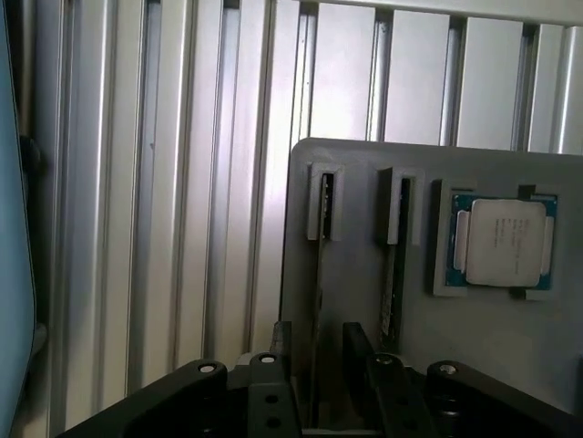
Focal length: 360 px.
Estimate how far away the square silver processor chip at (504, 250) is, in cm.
17.8
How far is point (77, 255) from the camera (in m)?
0.188
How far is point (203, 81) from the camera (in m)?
0.188
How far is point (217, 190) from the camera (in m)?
0.192
